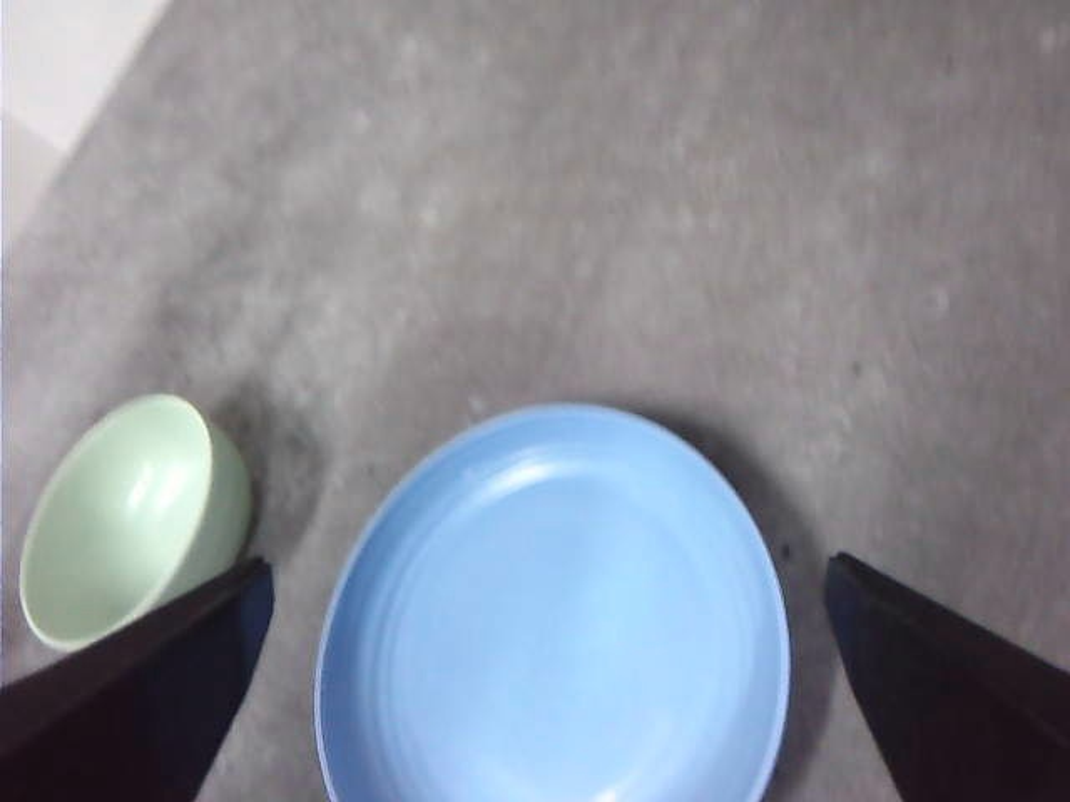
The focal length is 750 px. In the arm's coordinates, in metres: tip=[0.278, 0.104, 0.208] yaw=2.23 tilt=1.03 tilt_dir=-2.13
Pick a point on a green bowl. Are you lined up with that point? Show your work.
Green bowl: at (134, 518)
Going straight down, the gripper lands at: (815, 741)
Offset right in the image ≈ -0.377 m
Offset up in the image ≈ 0.145 m
Image right, in the arm's axes = (cos(yaw), sin(yaw)) = (cos(2.23), sin(2.23)) = (-0.612, 0.790)
Image up, in the arm's axes = (-sin(yaw), cos(yaw)) = (-0.790, -0.612)
Move = offset right × image right + offset up × image up = -0.377 × (-0.612, 0.790) + 0.145 × (-0.790, -0.612) = (0.116, -0.387) m
New position = tip + move = (0.278, 0.104) + (0.116, -0.387) = (0.394, -0.283) m
Length of the move = √(0.116² + (-0.387)²) = 0.404 m
Lined up (within 0.02 m)? 0.404 ≥ 0.02, so no
